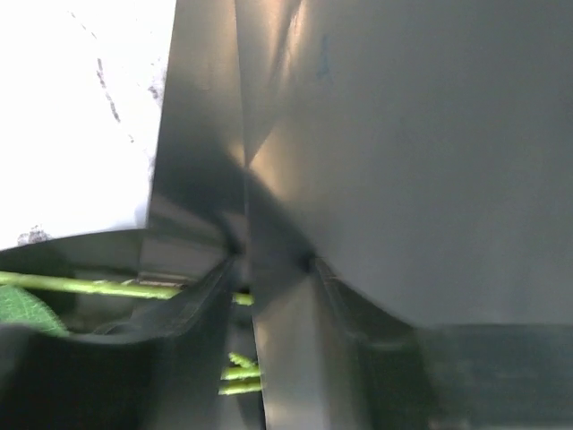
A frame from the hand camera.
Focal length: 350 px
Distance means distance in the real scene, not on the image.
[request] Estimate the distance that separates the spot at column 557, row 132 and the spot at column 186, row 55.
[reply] roughly 17.7 cm
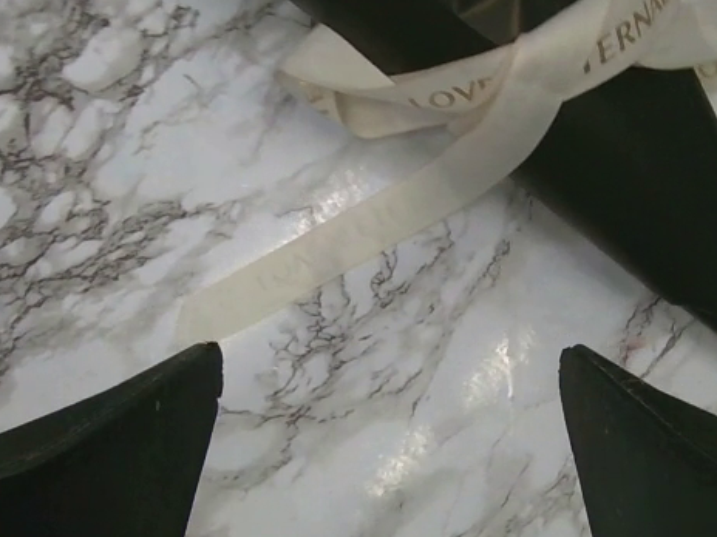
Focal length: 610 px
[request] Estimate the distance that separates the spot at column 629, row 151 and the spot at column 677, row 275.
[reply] roughly 6.2 cm
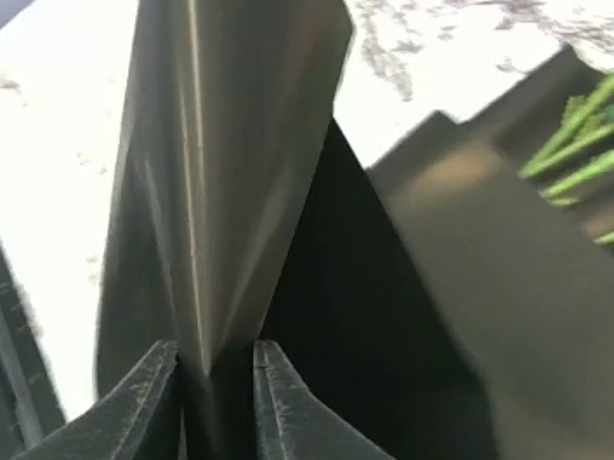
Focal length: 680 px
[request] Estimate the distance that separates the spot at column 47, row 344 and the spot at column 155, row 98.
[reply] roughly 35.6 cm
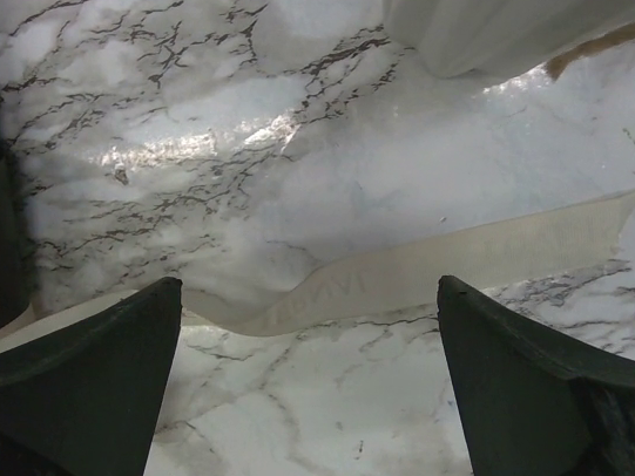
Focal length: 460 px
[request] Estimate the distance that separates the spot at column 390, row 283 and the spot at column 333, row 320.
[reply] roughly 2.9 cm
